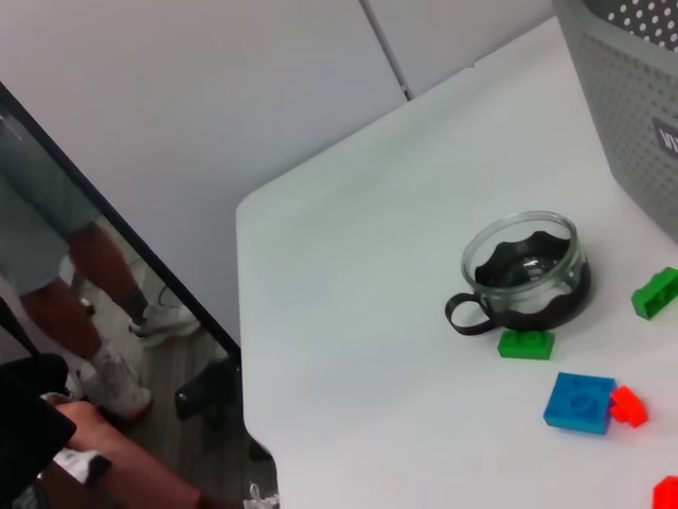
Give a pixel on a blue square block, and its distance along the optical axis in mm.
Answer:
[578, 403], 355 mm

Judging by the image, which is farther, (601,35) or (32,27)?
(32,27)

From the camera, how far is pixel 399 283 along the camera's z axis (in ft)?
1.734

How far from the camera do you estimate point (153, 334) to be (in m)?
2.108

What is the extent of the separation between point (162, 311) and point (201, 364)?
285 millimetres

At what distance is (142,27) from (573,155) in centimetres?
45.7

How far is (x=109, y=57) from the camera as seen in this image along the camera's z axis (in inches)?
27.31

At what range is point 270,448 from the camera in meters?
0.464

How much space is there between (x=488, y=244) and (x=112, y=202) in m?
0.518

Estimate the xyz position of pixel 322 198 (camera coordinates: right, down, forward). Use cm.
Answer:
(-2.5, -6.5, 70.4)

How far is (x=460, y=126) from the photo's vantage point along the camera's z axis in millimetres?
671

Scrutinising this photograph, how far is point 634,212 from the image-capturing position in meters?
0.456

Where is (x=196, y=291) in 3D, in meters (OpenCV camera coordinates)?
(-0.204, 0.046, 0.882)

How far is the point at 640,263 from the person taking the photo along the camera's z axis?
42.1 centimetres

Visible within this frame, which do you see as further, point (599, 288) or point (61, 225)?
point (61, 225)

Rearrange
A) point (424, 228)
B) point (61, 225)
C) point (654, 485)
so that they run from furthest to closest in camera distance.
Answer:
1. point (61, 225)
2. point (424, 228)
3. point (654, 485)

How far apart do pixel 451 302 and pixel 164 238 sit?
19.96 inches

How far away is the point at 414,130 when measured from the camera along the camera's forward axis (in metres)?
0.715
